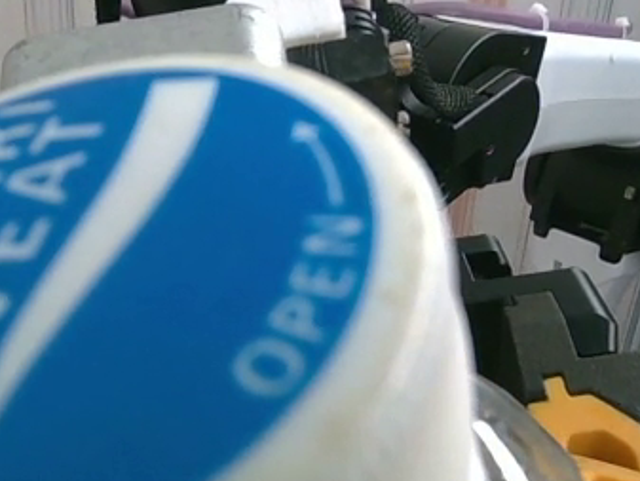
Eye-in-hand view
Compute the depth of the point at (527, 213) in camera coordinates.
0.816m or so.
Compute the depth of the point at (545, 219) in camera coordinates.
0.479m or so.
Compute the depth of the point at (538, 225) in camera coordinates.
0.484m or so.
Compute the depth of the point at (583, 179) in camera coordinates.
0.456m or so.
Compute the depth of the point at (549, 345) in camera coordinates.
0.134m or so.
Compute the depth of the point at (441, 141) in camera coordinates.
0.243m or so.
